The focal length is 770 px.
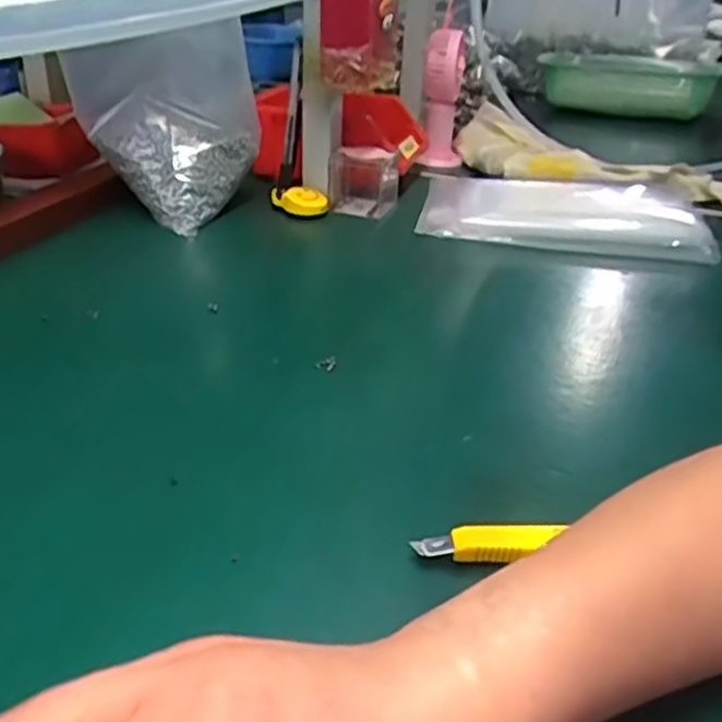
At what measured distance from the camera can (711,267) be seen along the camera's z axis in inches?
25.35

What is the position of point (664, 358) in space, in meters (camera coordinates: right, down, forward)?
(0.213, -0.002, 0.538)

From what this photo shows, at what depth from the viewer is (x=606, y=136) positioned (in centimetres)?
126.1

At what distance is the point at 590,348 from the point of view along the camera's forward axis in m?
0.536

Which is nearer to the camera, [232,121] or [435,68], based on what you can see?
[232,121]

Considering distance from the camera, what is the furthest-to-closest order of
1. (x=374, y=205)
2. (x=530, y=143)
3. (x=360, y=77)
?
(x=530, y=143), (x=374, y=205), (x=360, y=77)

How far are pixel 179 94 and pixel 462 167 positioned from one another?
0.360 meters

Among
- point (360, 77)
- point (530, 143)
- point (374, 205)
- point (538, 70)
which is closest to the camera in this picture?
point (360, 77)

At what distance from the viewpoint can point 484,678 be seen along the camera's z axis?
0.208m

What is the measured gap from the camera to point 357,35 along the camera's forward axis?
0.688 meters

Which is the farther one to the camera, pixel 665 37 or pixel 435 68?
pixel 665 37

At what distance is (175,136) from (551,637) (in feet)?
2.000

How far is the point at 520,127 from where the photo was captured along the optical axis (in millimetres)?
894

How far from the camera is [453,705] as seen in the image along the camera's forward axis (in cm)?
20.0

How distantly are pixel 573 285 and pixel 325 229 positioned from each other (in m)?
0.247

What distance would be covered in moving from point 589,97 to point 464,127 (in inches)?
13.78

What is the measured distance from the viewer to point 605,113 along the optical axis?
1.256 meters

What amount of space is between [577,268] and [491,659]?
1.596ft

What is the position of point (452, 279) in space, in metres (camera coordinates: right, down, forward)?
(0.083, -0.074, 0.695)

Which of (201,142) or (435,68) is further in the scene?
(435,68)

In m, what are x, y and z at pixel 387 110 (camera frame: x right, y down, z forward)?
(0.031, -0.294, 0.899)

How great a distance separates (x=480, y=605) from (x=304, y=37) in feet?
2.017

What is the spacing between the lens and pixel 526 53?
143.9 centimetres
